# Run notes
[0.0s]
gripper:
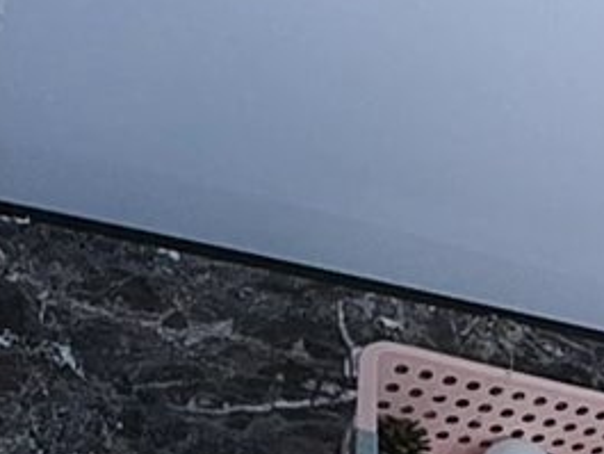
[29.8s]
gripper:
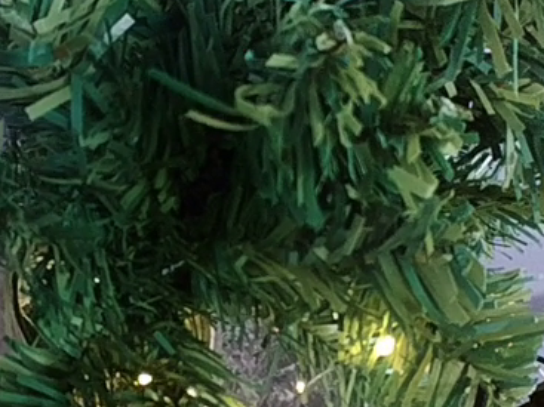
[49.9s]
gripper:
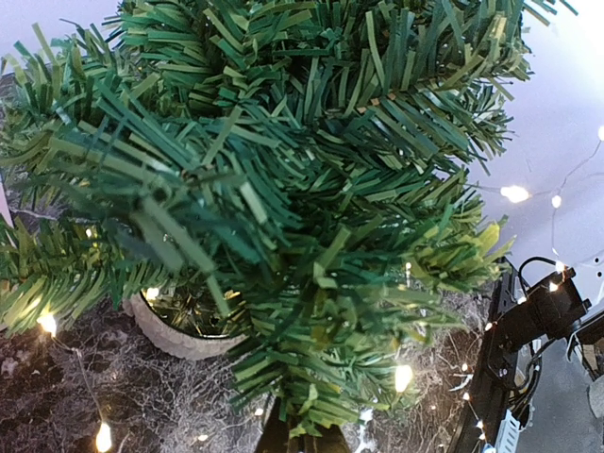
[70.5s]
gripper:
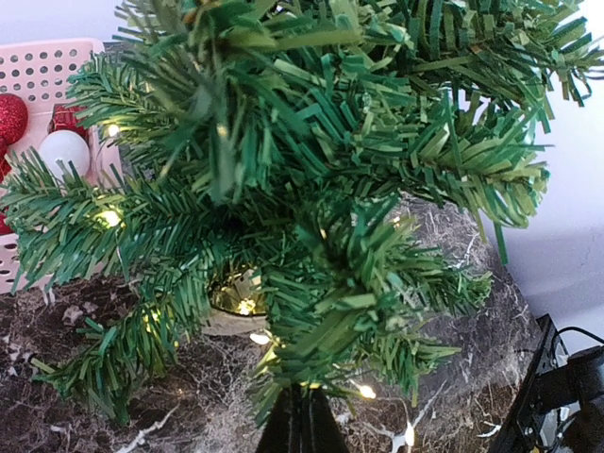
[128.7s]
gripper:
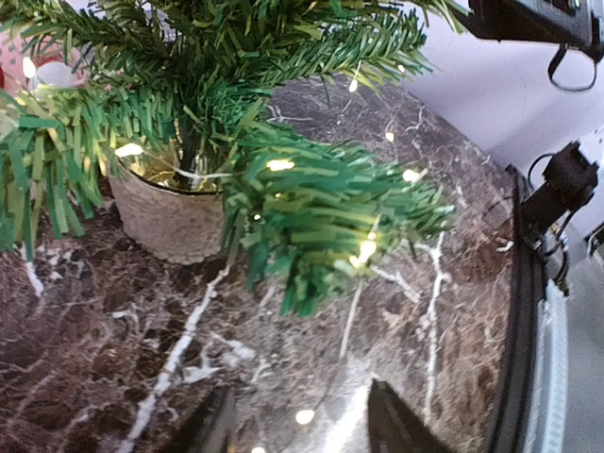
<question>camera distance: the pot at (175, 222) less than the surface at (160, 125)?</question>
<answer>no</answer>
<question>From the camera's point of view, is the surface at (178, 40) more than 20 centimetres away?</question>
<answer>no</answer>
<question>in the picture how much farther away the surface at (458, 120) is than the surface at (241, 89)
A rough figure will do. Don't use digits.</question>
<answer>fifty-one centimetres</answer>
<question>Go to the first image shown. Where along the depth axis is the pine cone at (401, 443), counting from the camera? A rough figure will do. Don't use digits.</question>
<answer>forty-four centimetres</answer>
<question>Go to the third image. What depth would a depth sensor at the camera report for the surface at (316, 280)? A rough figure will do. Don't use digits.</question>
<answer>seven centimetres</answer>
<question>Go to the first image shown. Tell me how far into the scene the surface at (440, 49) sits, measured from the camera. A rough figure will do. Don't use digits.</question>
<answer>fifty centimetres</answer>
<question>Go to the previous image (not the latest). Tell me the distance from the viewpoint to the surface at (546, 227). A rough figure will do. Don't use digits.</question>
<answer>forty-nine centimetres</answer>
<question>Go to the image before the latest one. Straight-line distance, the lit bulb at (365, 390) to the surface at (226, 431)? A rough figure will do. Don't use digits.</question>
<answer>thirteen centimetres</answer>
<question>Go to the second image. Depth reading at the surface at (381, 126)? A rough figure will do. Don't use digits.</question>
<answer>eight centimetres</answer>
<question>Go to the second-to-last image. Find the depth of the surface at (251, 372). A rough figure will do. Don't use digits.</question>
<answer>twenty-three centimetres</answer>
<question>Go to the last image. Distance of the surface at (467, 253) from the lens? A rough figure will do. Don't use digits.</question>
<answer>thirty-two centimetres</answer>
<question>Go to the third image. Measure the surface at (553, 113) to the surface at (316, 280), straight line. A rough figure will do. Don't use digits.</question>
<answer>sixty centimetres</answer>
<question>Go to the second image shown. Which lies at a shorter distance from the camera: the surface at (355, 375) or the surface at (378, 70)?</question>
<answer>the surface at (378, 70)</answer>
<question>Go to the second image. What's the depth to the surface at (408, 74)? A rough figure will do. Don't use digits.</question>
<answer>eight centimetres</answer>
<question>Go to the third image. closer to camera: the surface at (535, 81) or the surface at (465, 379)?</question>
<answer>the surface at (465, 379)</answer>
